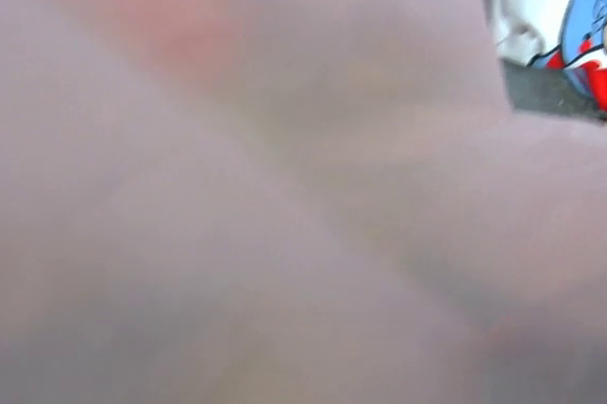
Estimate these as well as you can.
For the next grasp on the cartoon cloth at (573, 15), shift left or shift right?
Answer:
Right.
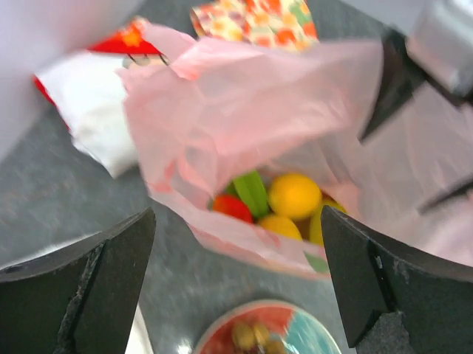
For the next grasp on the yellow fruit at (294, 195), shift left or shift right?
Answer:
Right.
